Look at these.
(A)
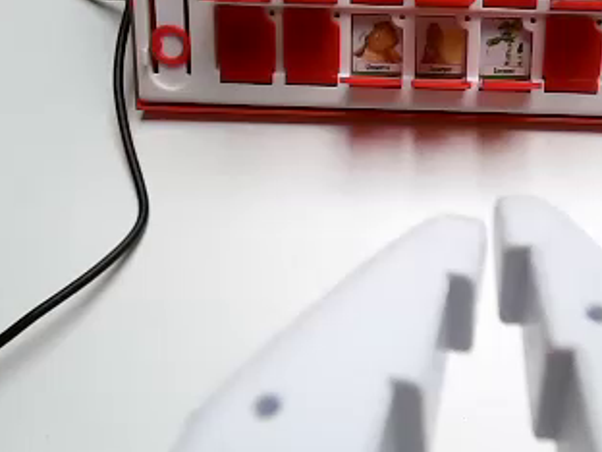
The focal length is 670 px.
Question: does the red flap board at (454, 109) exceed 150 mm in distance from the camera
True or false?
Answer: true

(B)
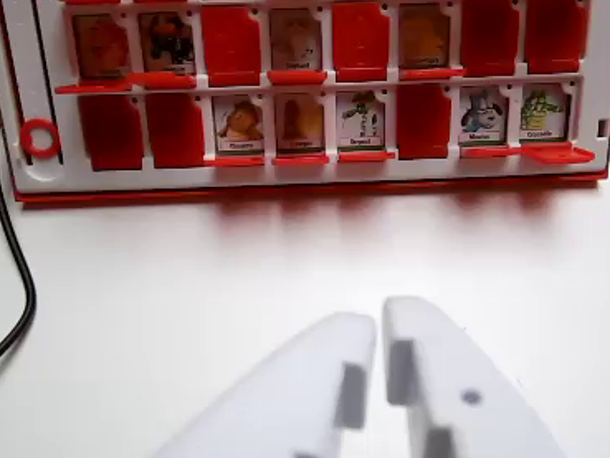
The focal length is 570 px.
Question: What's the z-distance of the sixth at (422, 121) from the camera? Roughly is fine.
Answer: Along the camera's viewing axis, the sixth at (422, 121) is 292 mm out.

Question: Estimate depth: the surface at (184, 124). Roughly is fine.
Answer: Relative to the camera, the surface at (184, 124) sits at a depth of 296 mm.

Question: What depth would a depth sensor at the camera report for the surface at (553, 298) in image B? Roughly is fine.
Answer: The z-distance from the camera to the surface at (553, 298) in image B is 269 mm.

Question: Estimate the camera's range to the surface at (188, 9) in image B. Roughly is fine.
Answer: From where the picture was taken, the surface at (188, 9) in image B is about 285 mm away.

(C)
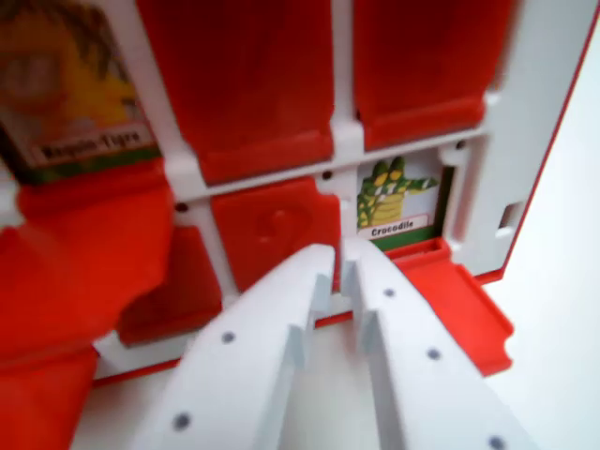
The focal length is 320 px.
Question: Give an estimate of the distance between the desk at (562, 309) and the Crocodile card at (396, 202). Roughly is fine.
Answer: Between the desk at (562, 309) and the Crocodile card at (396, 202), the distance is 77 mm.

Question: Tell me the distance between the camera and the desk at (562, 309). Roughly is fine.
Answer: The desk at (562, 309) appears at a camera distance of 110 mm.

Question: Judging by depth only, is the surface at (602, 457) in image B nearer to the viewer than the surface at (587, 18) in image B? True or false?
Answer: true

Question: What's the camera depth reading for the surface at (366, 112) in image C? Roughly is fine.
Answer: The camera sees the surface at (366, 112) in image C at a depth of 61 mm.

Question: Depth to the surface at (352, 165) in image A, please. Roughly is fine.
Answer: Relative to the camera, the surface at (352, 165) in image A sits at a depth of 318 mm.

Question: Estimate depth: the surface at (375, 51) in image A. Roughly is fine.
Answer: Relative to the camera, the surface at (375, 51) in image A sits at a depth of 319 mm.

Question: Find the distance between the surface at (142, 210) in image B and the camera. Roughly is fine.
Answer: Along the camera's viewing axis, the surface at (142, 210) in image B is 306 mm out.

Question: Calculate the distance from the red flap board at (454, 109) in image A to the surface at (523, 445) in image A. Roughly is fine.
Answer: Straight-line distance, the red flap board at (454, 109) in image A to the surface at (523, 445) in image A: 155 mm.

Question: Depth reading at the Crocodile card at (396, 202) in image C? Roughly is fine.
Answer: The scene depth at the Crocodile card at (396, 202) in image C is 86 mm.

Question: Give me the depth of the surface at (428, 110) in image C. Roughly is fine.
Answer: The distance between the lens and the surface at (428, 110) in image C is 63 mm.

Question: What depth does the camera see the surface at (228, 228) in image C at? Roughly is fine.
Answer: From the lens, the surface at (228, 228) in image C is about 71 mm away.

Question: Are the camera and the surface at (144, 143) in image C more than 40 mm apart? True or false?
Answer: true

